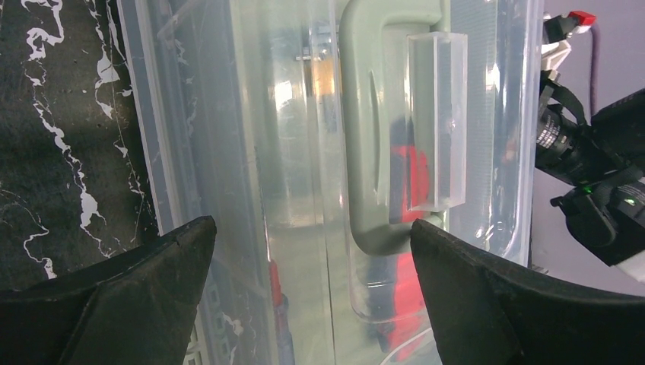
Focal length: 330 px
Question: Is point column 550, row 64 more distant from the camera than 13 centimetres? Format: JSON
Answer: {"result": true}

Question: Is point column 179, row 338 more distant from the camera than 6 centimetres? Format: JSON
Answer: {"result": true}

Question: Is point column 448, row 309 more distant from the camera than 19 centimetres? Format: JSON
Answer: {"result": false}

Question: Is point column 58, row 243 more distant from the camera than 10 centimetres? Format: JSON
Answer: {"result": true}

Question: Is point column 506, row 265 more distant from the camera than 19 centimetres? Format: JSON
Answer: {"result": false}

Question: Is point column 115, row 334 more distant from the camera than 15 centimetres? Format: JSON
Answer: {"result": false}

